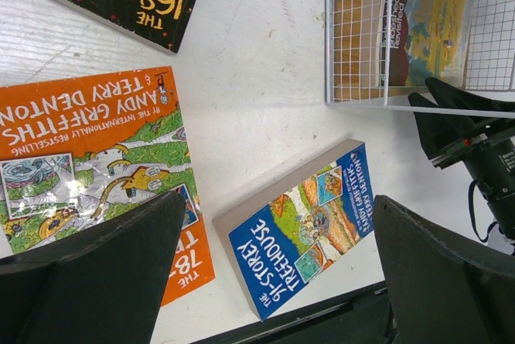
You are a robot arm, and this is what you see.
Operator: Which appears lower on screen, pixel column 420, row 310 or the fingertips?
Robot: pixel column 420, row 310
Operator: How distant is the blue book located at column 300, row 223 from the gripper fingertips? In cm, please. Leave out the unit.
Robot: 22.4
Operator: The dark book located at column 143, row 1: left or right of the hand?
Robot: left
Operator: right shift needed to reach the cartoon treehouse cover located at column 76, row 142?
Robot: no
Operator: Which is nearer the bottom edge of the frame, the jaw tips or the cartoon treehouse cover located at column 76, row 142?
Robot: the jaw tips
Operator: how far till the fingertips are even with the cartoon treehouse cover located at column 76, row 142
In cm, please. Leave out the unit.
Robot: 7.1
